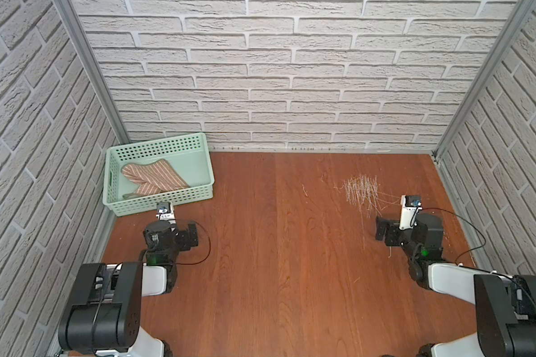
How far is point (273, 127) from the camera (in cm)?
119.2
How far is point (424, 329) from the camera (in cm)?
83.5
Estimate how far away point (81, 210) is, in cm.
96.4
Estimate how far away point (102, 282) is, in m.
0.526
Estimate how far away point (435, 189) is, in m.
1.125
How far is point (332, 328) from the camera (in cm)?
83.8
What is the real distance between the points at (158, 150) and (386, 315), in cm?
90.9
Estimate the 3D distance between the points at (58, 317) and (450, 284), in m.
0.956
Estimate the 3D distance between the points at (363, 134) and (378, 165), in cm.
12.5
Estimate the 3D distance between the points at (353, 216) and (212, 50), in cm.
67.0
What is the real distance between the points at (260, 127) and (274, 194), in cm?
26.4
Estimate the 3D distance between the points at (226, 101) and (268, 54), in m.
0.220
